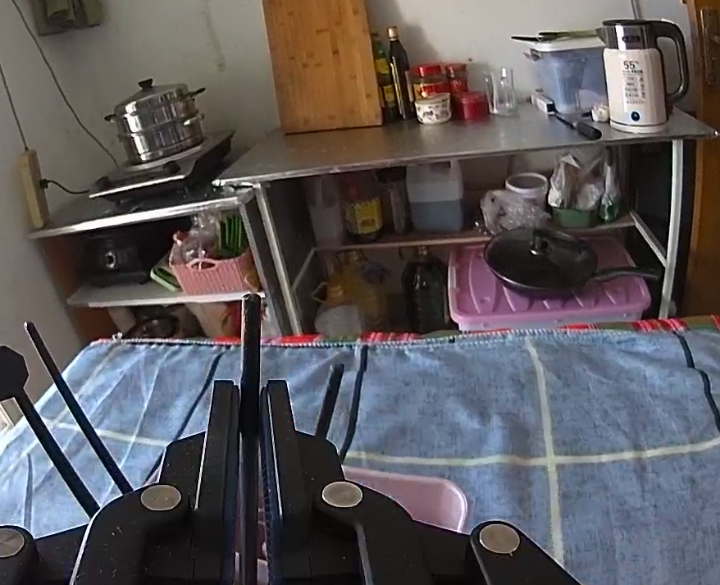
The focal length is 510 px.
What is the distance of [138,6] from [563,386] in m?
1.597

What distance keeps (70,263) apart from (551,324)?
138.3 centimetres

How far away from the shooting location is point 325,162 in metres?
1.125

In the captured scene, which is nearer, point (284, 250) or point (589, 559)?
point (589, 559)

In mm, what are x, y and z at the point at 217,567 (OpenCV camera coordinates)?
(-19, 41, 65)

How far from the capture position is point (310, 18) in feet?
4.171

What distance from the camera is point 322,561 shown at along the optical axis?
71mm

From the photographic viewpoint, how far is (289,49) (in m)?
1.324

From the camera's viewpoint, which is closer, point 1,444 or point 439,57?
point 1,444

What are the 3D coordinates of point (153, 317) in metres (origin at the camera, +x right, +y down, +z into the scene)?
(-0.652, 0.083, 1.512)

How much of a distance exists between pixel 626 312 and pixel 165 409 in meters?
1.058

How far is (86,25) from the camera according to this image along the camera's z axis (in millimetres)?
1324

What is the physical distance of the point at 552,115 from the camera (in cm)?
117.4

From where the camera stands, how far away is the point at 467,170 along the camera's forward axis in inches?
56.29

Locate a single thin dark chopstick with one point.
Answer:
(251, 352)

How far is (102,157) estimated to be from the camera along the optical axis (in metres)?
1.526

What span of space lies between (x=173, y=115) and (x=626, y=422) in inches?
48.97

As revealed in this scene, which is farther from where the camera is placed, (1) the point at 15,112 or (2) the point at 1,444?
(1) the point at 15,112
